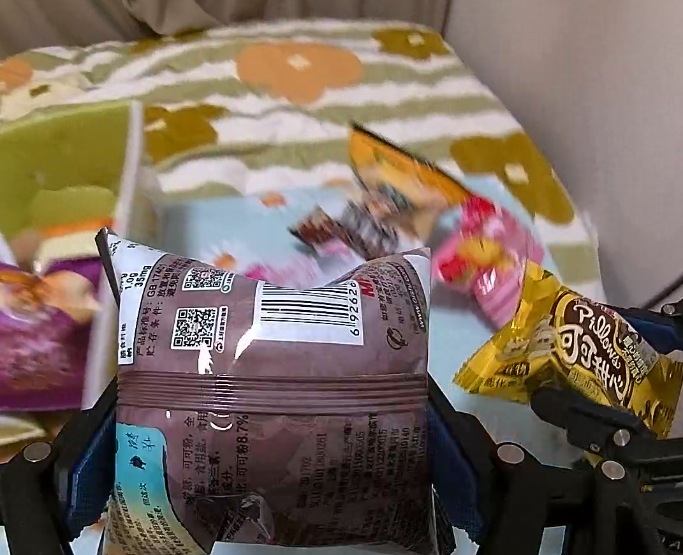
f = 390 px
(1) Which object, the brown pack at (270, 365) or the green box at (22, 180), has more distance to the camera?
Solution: the green box
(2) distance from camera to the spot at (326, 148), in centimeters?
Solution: 71 cm
